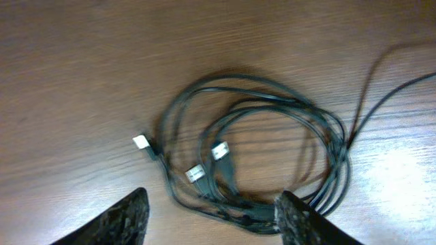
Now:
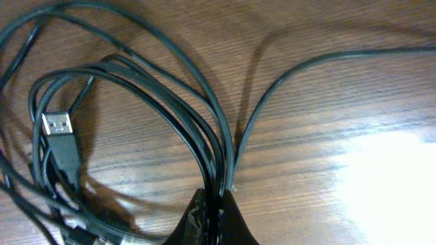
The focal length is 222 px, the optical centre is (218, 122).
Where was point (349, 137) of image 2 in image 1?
[410, 120]
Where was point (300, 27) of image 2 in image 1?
[392, 47]
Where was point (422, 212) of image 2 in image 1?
out of view
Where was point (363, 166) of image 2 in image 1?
[415, 139]
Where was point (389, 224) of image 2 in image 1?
[424, 178]
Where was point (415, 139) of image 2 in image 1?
out of view
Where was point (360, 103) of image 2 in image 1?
[421, 98]
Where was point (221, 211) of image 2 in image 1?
on the gripper
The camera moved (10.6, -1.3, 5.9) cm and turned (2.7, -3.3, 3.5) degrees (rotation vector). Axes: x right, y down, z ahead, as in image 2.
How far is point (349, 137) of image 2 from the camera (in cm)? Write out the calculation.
Same point in image 1: (410, 120)
Lens distortion: small
Corrected for the turn = (410, 120) rotated by (-2.7, 3.3, -3.5) degrees = (433, 118)
Parallax in x = 433 - 349 = 84 px
Pixels from centre = 433 - 218 = 215 px
Depth = (focal length · move right - pixels from centre · move ahead) / parallax = (222 · 10.6 - 215 · 5.9) / 84 = (2353.2 - 1268.5) / 84 = 1084.7 / 84 = 12.9 cm
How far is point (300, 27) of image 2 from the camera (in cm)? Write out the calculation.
Same point in image 1: (392, 47)
Lens distortion: small
Corrected for the turn = (392, 47) rotated by (-2.7, 3.3, -3.5) degrees = (406, 44)
Parallax in x = 406 - 300 = 106 px
Pixels from centre = 406 - 218 = 188 px
Depth = (focal length · move right - pixels from centre · move ahead) / parallax = (222 · 10.6 - 188 · 5.9) / 106 = (2353.2 - 1109.2) / 106 = 1244 / 106 = 11.7 cm
